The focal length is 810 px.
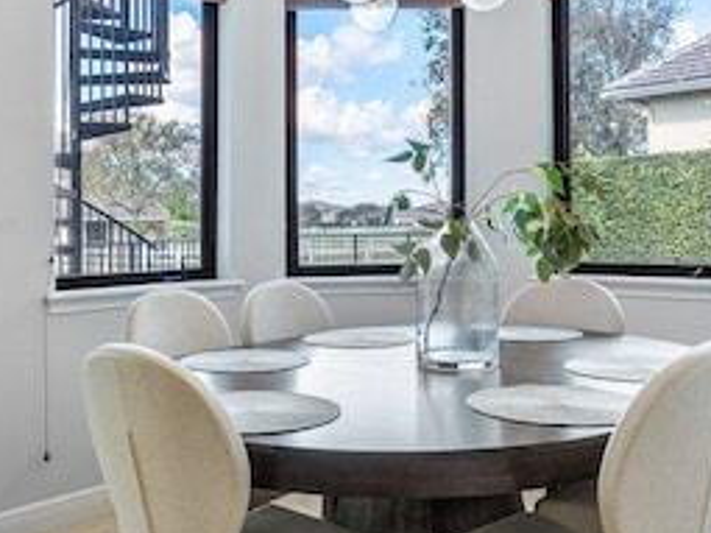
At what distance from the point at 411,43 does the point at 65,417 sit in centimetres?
233

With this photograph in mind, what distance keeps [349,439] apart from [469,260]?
730mm

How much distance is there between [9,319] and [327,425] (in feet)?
5.46

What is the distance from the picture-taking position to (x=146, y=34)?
3402 mm

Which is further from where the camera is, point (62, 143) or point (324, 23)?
point (324, 23)

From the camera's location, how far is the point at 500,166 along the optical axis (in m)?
3.79

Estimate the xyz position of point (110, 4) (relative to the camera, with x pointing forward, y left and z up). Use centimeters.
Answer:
(325, 102, 109)

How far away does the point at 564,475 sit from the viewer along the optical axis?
159 centimetres

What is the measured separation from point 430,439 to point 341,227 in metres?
2.45

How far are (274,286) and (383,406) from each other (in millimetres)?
1176

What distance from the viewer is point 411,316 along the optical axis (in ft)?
12.7

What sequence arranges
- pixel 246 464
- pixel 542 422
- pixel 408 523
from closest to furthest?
pixel 246 464, pixel 542 422, pixel 408 523

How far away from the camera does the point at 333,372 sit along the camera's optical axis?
2164 mm

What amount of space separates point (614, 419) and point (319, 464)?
0.63 m

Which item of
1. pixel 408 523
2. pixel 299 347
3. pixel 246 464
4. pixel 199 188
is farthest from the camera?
pixel 199 188

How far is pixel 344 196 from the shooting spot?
3942 mm

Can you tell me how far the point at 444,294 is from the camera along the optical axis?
2.18 m

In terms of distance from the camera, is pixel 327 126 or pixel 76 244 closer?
pixel 76 244

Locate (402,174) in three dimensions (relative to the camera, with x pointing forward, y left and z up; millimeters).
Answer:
(3981, -216, 456)

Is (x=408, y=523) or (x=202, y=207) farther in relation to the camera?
(x=202, y=207)

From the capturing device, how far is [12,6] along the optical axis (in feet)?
9.08

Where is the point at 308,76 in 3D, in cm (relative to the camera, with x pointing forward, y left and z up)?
(389, 24, 92)

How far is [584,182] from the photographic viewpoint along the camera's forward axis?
213 centimetres
